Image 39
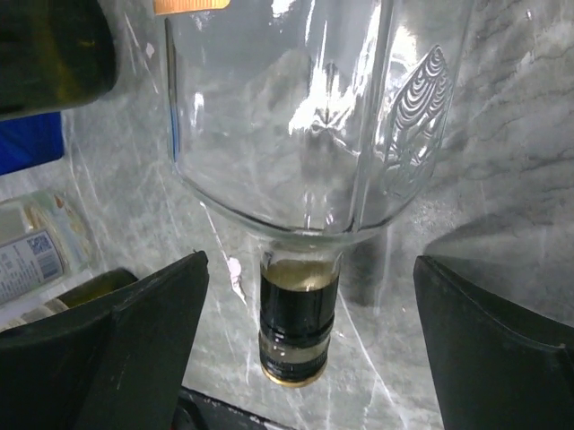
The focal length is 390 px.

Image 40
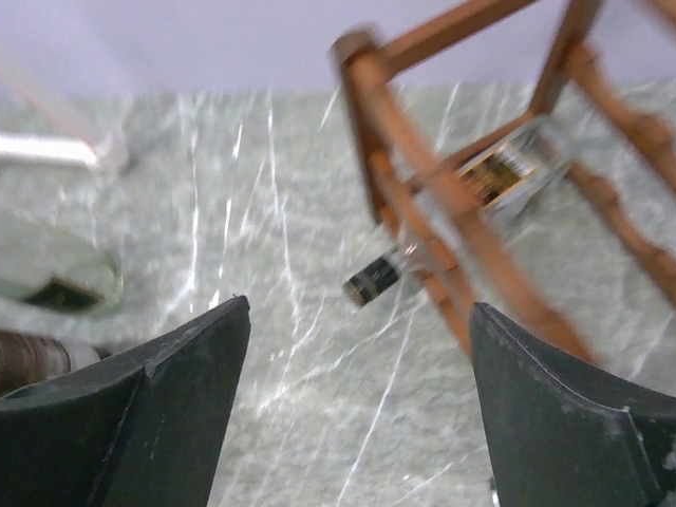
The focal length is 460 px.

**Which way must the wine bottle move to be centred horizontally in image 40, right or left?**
Right

